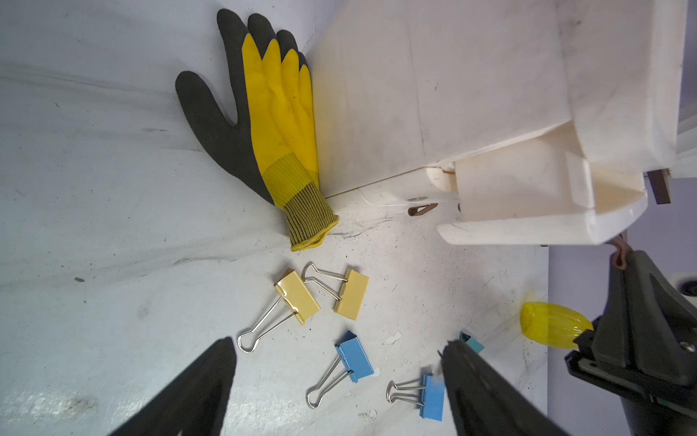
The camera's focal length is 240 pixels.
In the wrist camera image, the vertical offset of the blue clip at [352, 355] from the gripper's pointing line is 0.183 m down.
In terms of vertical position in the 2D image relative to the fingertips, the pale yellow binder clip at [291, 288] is further up.
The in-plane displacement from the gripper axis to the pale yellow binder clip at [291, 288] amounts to 0.053 m to the left and 0.089 m down.
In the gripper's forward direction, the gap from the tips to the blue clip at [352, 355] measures 0.127 m.
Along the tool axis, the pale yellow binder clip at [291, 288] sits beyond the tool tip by 0.131 m.
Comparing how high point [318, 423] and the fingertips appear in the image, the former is lower.
